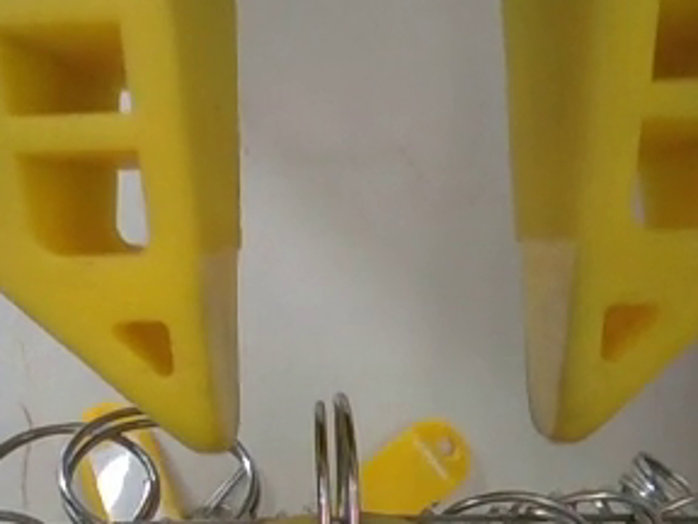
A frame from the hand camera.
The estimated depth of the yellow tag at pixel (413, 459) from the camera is 28 centimetres.
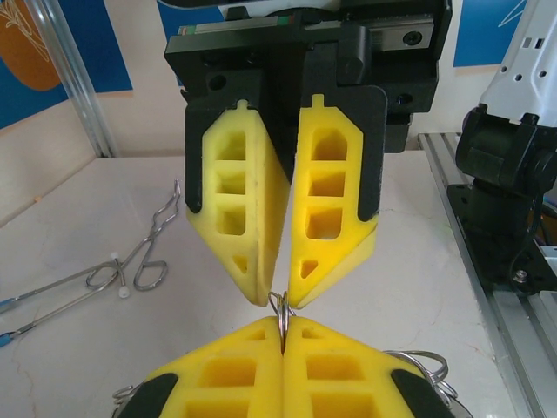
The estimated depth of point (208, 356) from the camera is 7 centimetres.
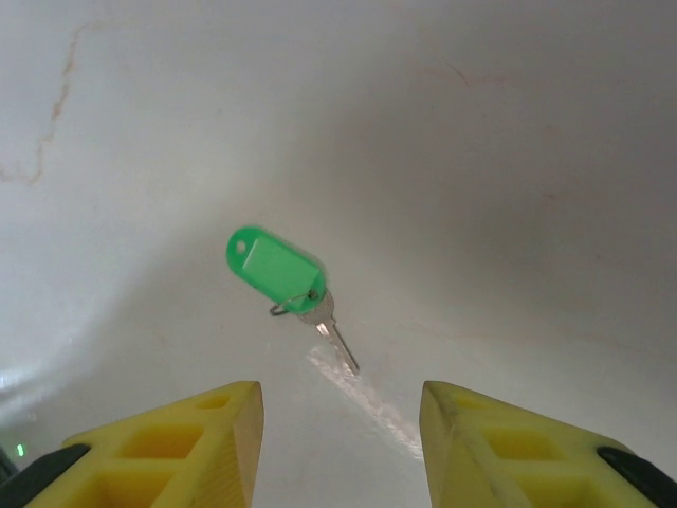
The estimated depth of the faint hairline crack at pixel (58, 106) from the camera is 22 centimetres.
